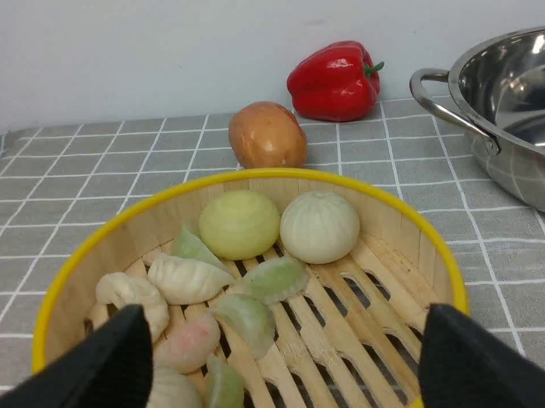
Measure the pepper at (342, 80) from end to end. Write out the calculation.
Physical size: about 8.9 cm
Edges: (289, 74), (379, 85)
Size in pixels = sqrt((379 - 289)^2 + (85 - 74)^2) = 91 px
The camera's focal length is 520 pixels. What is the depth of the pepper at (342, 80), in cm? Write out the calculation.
Distance from the camera = focal length * physical size / size in pixels = 520 * 8.9 / 91 = 50.9 cm
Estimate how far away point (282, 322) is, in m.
0.30
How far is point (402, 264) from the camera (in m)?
0.33
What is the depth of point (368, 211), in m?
0.35
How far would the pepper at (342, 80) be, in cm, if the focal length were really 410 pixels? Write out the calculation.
Distance from the camera = focal length * physical size / size in pixels = 410 * 8.9 / 91 = 40.1 cm
